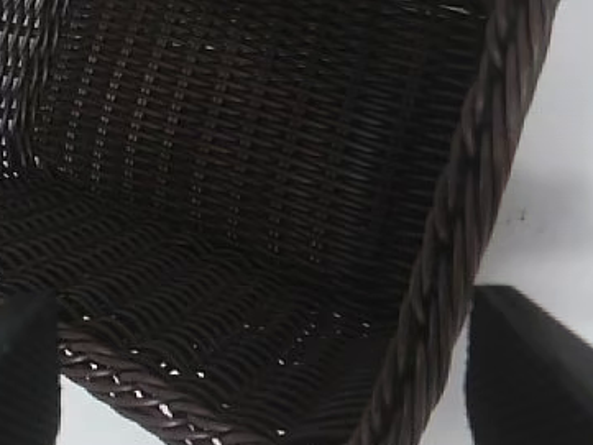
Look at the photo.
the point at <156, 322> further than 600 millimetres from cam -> no
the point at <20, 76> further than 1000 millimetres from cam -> no
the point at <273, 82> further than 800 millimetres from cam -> no
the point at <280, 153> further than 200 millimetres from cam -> yes
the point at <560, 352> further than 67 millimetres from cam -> yes
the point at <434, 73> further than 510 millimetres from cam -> no
